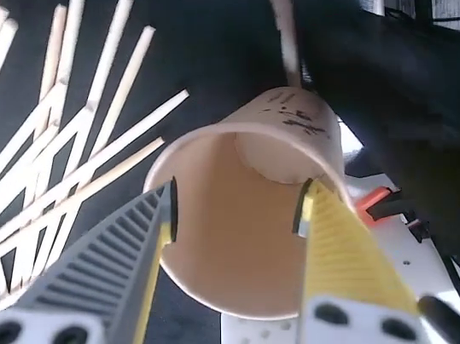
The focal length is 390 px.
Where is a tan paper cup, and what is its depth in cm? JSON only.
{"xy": [240, 169], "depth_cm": 22.2}
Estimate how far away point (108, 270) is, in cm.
9.1
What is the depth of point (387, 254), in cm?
20.4
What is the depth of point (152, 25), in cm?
19.5
